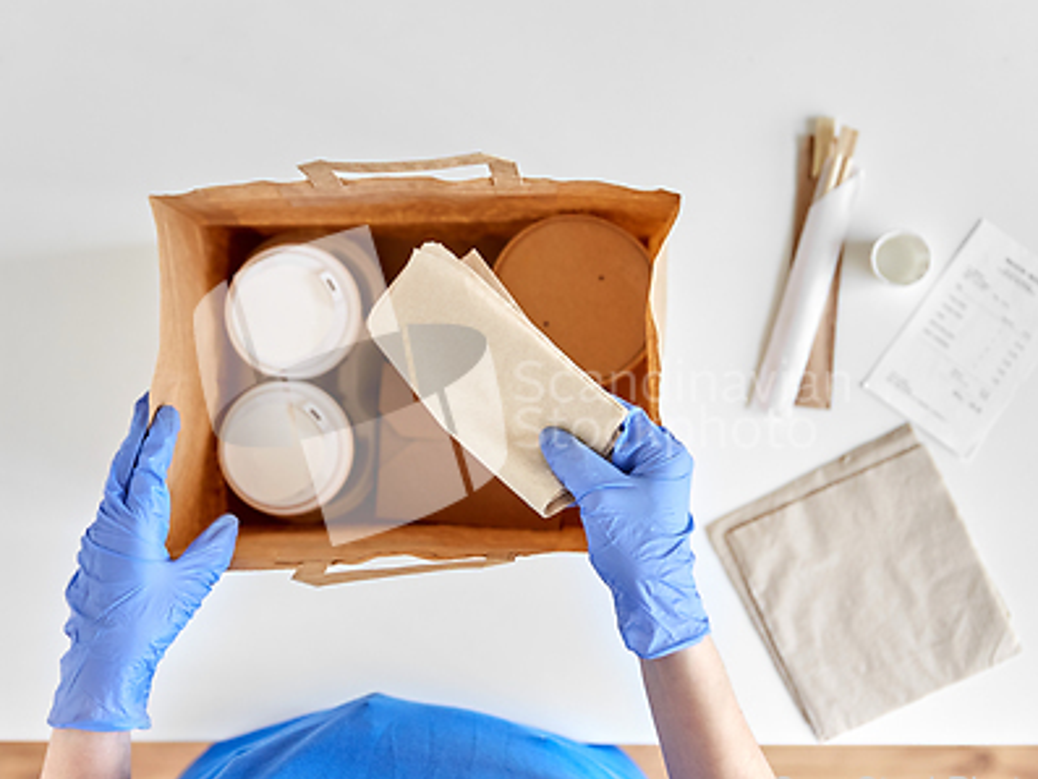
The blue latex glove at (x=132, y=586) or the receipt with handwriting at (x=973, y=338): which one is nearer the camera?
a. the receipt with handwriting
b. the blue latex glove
b
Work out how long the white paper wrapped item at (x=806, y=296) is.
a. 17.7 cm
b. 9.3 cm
a
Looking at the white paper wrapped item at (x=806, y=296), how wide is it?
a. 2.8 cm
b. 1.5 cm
a
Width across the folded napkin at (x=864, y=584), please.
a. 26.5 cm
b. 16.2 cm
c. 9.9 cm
b
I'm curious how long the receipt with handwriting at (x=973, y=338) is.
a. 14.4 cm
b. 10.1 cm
a
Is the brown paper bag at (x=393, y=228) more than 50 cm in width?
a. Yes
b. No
b
